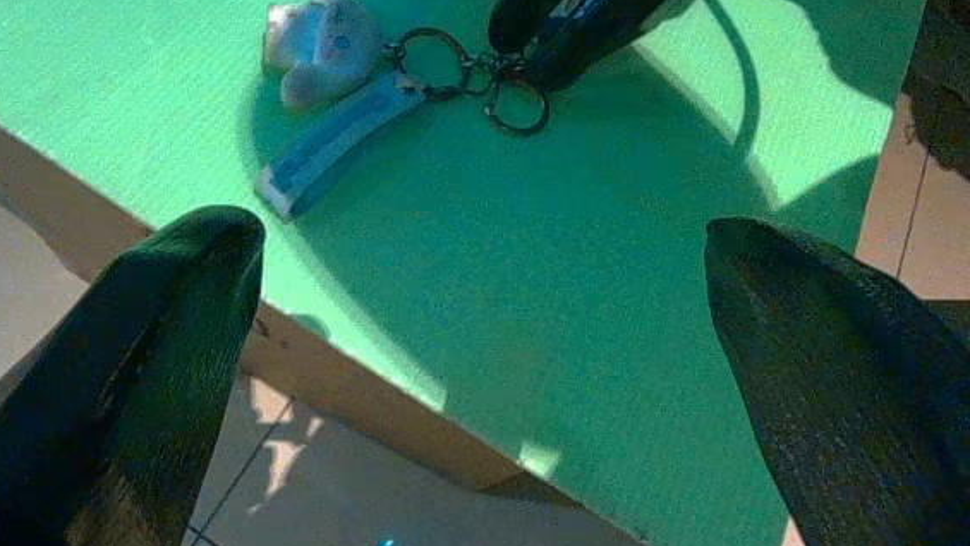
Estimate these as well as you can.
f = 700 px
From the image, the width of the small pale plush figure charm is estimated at 3.5cm.
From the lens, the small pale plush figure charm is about 21.5cm away.
